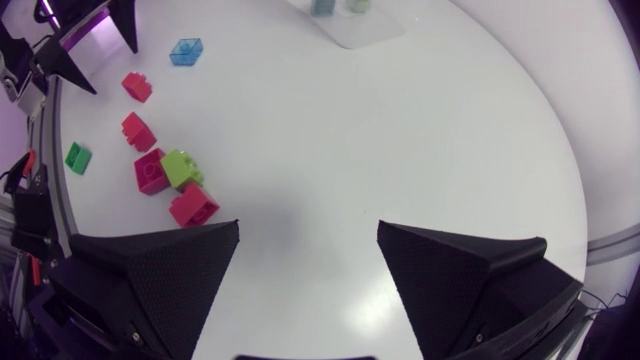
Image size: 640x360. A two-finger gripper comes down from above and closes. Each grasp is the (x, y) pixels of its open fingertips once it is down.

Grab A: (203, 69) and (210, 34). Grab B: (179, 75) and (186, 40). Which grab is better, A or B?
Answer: B

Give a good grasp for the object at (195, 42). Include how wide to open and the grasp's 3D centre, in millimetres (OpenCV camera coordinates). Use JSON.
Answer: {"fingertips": [[168, 58], [210, 52]], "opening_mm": 64, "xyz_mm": [-158, -147, 238]}

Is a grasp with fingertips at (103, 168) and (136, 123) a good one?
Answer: No

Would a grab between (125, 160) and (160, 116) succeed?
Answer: Yes

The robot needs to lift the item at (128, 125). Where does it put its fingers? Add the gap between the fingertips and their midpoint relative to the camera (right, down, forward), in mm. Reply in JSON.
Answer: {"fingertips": [[127, 152], [156, 121]], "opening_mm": 47, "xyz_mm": [-182, -34, 193]}

